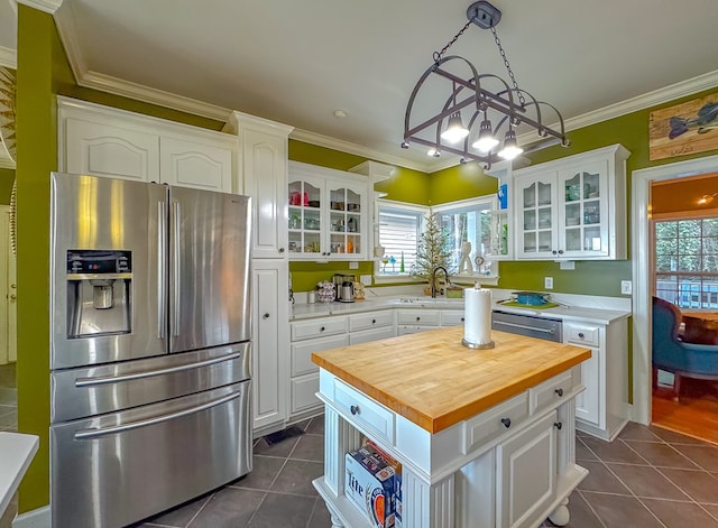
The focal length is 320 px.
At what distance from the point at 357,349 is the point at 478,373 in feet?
2.02

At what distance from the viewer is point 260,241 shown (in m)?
2.52

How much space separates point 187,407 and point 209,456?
35cm

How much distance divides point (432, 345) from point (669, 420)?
269cm

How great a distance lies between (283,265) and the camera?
2643mm

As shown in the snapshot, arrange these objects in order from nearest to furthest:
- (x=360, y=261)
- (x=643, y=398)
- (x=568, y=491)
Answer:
1. (x=568, y=491)
2. (x=643, y=398)
3. (x=360, y=261)

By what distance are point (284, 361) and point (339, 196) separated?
174cm

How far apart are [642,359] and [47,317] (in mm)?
4168

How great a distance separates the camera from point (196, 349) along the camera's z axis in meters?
1.94

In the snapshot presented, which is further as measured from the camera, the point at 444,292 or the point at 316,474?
the point at 444,292

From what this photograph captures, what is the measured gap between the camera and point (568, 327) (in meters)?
2.63

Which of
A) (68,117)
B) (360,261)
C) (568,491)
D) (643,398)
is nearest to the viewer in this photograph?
(568,491)

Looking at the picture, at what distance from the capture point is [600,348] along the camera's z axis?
2461 millimetres

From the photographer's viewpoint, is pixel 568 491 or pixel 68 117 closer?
pixel 568 491

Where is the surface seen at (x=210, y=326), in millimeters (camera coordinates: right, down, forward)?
(-911, 385, 1986)

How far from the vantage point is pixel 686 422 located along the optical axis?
2.77 m

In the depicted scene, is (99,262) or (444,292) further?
(444,292)

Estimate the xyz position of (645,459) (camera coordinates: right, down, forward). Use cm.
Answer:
(201, 137, 228)

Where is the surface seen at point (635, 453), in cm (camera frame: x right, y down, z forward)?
(200, 137, 234)

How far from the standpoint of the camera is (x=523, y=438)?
4.40 ft

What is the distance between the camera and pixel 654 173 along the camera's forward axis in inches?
104

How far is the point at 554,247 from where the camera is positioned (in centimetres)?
300

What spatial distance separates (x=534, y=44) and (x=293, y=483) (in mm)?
3127
